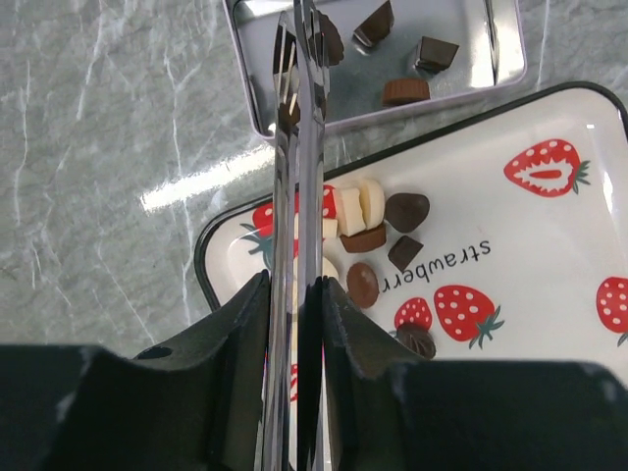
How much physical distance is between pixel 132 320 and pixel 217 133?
17.6cm

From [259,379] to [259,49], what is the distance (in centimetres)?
26.3

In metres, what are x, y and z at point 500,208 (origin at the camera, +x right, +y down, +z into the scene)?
(0.154, -0.024, 0.312)

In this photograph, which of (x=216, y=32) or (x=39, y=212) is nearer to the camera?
(x=216, y=32)

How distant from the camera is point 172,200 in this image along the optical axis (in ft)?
1.04

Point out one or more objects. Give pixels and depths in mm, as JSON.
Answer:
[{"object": "tray", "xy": [549, 255], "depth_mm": 317}, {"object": "metal tin", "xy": [472, 29], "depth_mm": 297}]

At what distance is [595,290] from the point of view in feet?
1.05

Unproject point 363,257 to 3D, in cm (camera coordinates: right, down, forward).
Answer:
(4.2, 1.6, 31.7)

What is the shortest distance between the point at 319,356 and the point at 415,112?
0.24 meters

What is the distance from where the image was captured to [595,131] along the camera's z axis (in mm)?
299

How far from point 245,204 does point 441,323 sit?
0.19 meters

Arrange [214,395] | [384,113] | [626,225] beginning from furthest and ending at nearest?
[626,225] > [384,113] > [214,395]

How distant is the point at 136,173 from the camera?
0.31 m

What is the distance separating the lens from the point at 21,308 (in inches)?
13.02

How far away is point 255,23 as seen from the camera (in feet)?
0.97

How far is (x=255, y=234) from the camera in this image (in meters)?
0.32

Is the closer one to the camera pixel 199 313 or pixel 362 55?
pixel 362 55

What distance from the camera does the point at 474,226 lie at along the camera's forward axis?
1.032 feet
